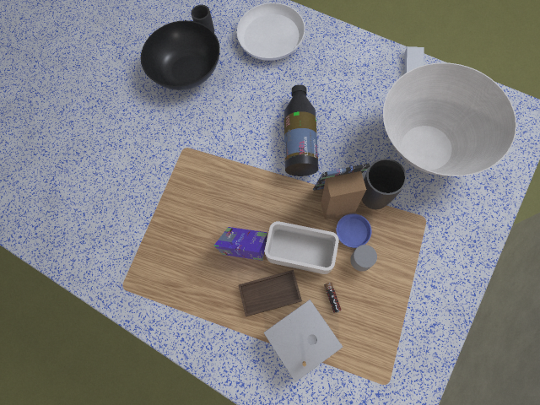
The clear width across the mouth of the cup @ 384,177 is 2.3 inches.
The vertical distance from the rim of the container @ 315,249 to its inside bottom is 1.6 inches.
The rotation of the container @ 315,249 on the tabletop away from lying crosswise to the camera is 13°.
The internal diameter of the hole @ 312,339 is 0.6 inches.
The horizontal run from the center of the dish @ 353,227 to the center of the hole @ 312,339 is 7.9 inches.
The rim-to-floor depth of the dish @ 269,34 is 0.7 inches.
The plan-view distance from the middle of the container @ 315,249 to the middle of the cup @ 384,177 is 6.8 inches.
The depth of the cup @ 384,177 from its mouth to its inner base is 3.7 inches.
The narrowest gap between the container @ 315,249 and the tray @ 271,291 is 0.2 inches.
